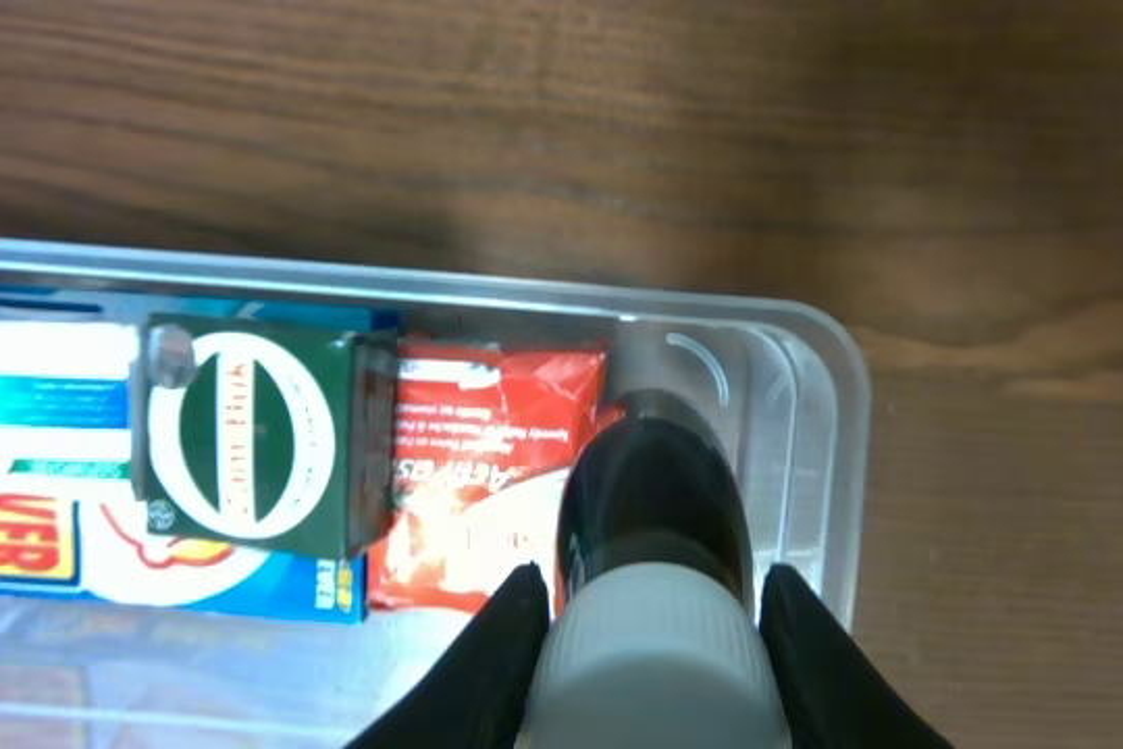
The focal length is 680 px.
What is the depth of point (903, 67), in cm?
22.4
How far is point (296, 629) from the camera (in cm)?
25.1
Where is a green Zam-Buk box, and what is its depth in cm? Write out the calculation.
Position in the image: (273, 394)
Endpoints: (149, 428), (389, 446)
Span in pixels = sqrt((389 - 149)^2 + (446 - 428)^2) = 241 px
Physical span: about 6.3 cm
Distance = focal length * physical span / span in pixels = 680 * 6.3 / 241 = 17.8 cm
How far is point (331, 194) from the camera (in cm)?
23.3
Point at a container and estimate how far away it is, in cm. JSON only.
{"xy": [157, 677], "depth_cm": 25.6}
